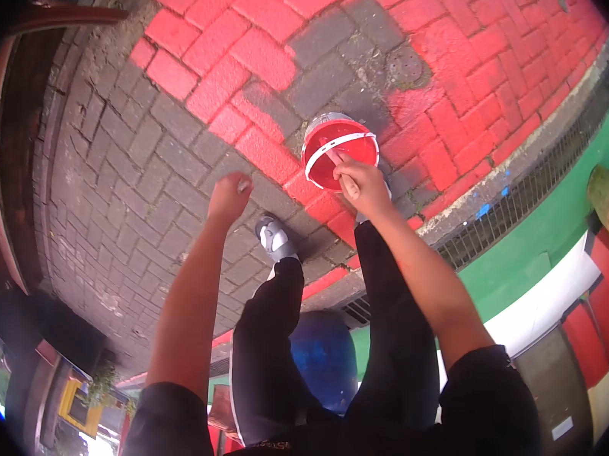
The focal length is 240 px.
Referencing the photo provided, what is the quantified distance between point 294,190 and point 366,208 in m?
0.398

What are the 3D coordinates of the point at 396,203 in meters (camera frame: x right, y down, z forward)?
(0.329, -0.089, 0.798)

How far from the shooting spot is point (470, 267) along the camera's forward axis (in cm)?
102.4

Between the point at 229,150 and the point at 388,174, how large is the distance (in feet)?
1.718

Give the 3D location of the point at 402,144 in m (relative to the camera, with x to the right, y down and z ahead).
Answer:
(0.314, -0.268, 0.672)

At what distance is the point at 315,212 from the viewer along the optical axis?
0.834m

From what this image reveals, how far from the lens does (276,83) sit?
55.6 centimetres

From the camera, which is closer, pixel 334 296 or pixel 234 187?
pixel 234 187

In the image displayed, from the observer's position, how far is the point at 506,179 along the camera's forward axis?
2.370 feet

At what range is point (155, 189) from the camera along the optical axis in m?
0.757

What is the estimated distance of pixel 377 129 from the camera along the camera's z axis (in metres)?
0.644

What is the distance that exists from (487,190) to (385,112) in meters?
0.593

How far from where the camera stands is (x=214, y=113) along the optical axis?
1.957 feet

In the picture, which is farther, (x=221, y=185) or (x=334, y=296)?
(x=334, y=296)

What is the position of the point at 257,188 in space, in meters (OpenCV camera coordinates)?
(-0.158, -0.131, 0.770)

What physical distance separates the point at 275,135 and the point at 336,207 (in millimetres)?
331

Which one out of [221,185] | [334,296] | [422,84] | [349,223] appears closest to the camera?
[221,185]

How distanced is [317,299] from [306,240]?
377mm

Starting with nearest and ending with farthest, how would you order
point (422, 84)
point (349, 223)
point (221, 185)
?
point (221, 185) → point (422, 84) → point (349, 223)

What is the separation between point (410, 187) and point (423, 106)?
29.6 centimetres

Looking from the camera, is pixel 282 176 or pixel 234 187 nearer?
pixel 234 187

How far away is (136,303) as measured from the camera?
122.7 centimetres

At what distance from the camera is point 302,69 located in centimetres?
53.6
